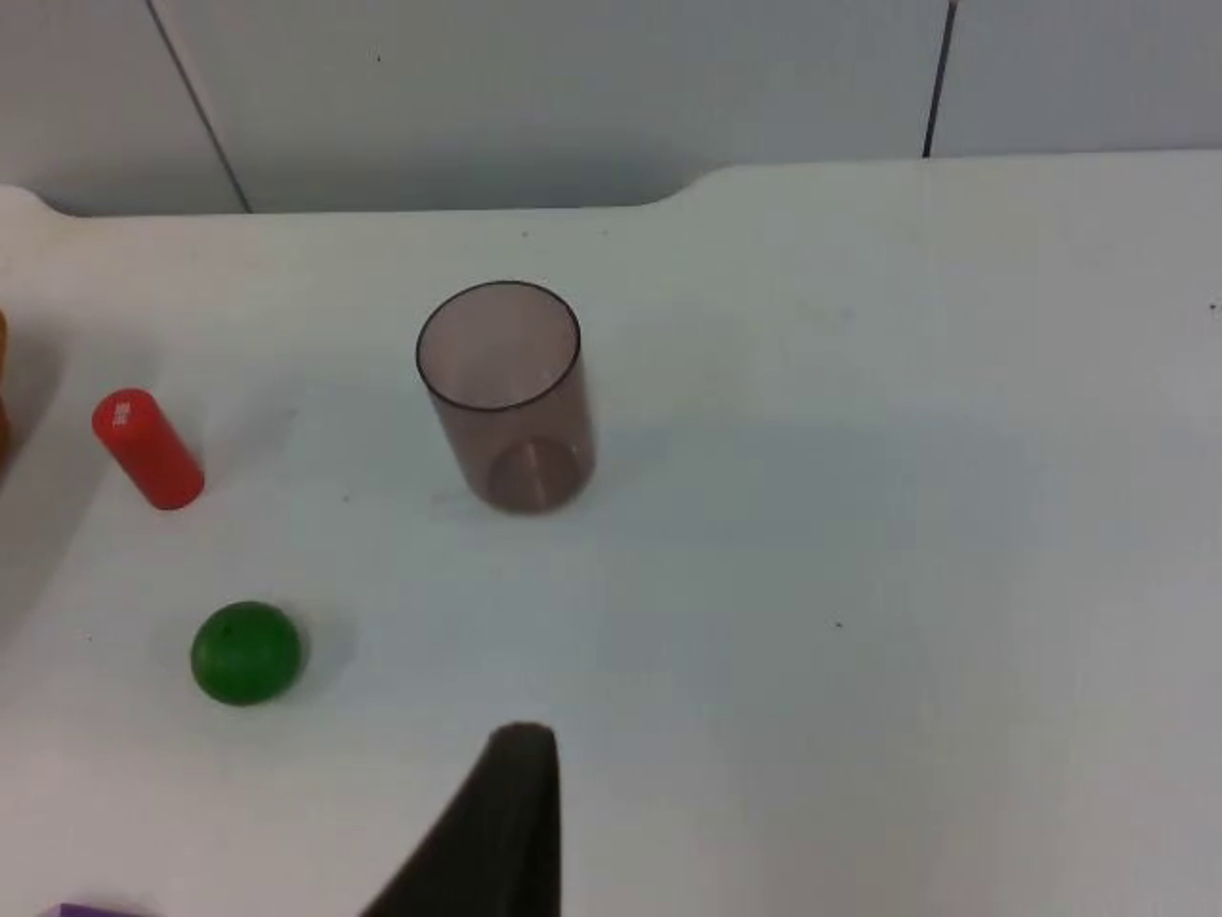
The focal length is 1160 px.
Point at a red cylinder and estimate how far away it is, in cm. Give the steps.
Pixel: (134, 428)
Edge pixels: (111, 396), (185, 505)
Apparent size = √((185 − 111)² + (505 − 396)²) = 132 px
Actual size ≈ 6.6 cm
Distance = focal length × actual size ÷ apparent size = 1160 × 6.6 ÷ 132 = 58.0 cm
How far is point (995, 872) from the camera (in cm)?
44.2
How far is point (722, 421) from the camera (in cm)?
57.5
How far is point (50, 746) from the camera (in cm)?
51.1
